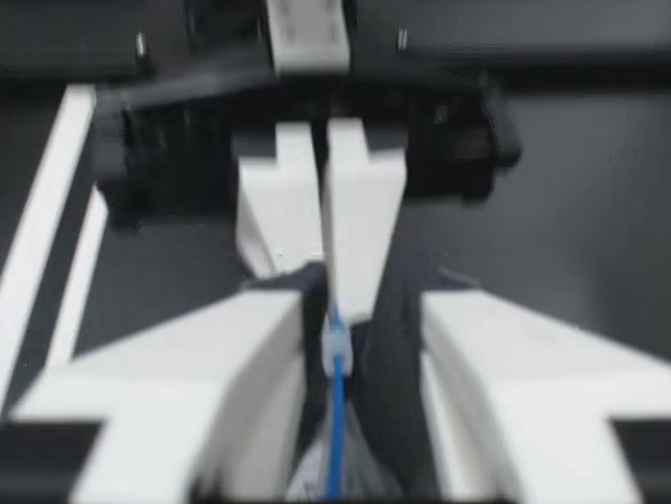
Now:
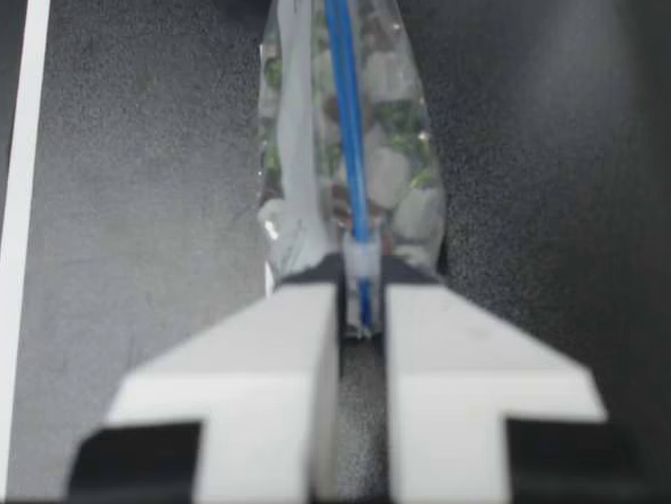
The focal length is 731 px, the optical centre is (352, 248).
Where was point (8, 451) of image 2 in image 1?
out of view
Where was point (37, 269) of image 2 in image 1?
out of view
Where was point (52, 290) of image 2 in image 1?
out of view
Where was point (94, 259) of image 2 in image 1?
out of view
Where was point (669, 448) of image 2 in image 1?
out of view
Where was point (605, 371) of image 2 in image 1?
out of view
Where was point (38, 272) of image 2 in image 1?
out of view
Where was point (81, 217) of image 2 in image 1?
out of view
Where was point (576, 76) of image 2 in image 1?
out of view
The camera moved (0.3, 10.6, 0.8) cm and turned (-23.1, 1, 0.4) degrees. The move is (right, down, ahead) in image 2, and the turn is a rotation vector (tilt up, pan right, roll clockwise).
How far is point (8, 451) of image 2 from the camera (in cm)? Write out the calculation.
Same point in image 1: out of view, so can't triangulate
Estimated depth ≈ 26.4 cm
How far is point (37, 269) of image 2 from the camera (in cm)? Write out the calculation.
Same point in image 1: out of view, so can't triangulate
Estimated depth ≈ 28.3 cm
